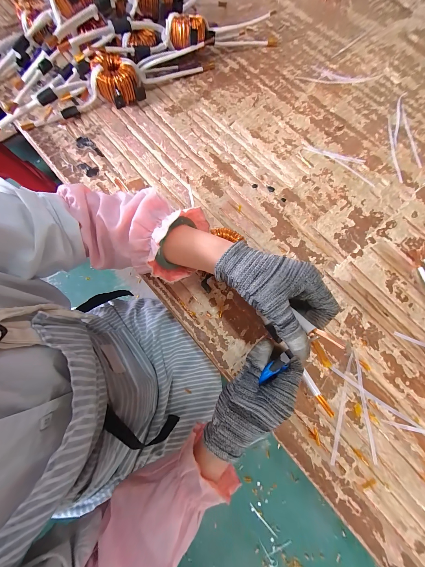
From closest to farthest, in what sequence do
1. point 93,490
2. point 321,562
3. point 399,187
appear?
point 93,490
point 399,187
point 321,562

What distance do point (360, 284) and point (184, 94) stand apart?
0.507 meters

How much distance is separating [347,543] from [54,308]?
1.331m

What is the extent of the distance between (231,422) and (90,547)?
0.188 m

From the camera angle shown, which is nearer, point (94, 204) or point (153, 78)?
point (94, 204)

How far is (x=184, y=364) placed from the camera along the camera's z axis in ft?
1.458

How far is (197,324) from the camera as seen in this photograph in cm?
32.2

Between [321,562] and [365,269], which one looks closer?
[365,269]

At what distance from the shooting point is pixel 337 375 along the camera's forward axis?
0.306 m

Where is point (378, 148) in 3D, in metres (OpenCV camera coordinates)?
(0.321, -0.262, 0.402)

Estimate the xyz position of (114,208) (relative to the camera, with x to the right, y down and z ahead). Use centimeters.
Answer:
(-12.4, -9.4, 26.0)

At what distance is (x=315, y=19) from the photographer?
0.477 meters

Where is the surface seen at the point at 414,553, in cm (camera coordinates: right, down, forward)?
(25.0, 33.6, 25.7)

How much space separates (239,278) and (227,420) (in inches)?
5.58

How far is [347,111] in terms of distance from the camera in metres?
0.420

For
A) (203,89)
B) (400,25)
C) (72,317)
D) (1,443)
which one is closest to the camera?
(1,443)

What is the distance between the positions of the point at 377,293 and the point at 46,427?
0.462 metres

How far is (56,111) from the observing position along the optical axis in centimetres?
40.8

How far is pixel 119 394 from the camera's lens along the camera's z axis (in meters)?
0.338

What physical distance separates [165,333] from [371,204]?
46.9 centimetres

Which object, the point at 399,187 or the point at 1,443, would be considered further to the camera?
the point at 399,187

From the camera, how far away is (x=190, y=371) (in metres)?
0.446

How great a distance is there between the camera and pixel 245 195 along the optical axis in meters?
0.379
